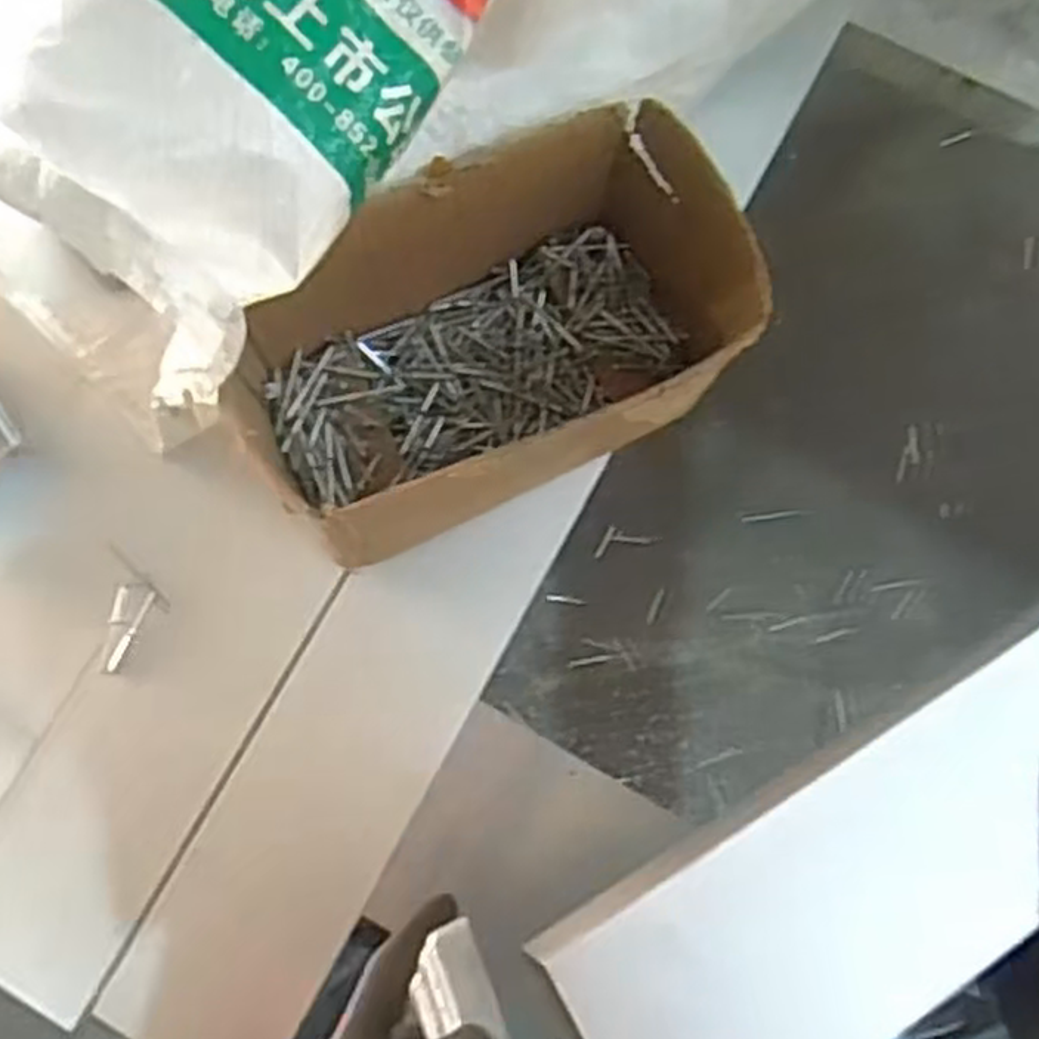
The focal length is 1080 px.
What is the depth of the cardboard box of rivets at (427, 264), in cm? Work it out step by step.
Endpoints: (244, 445), (736, 202)
Physical size ≈ 28.8 cm
Size in the image = √((736 - 244)² + (445 - 202)²) = 549 px
Distance = focal length × physical size / size in the image = 1080 × 28.8 / 549 = 56.7 cm
